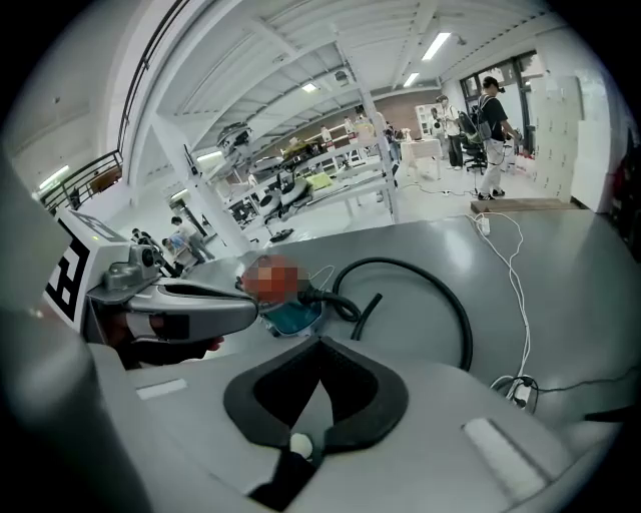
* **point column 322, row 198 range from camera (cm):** 136.6
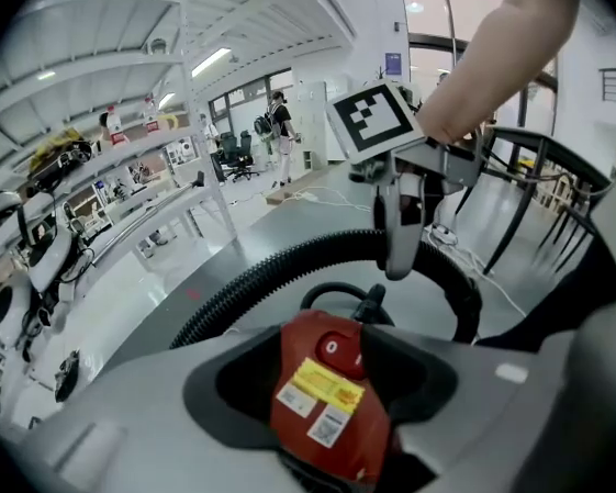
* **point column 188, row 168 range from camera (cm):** 236.6
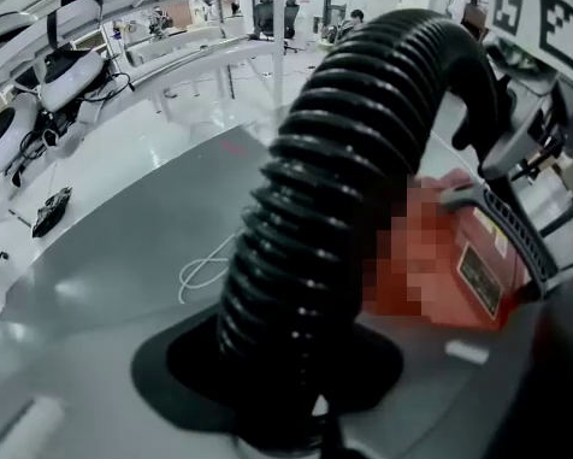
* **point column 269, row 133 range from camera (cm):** 84.4
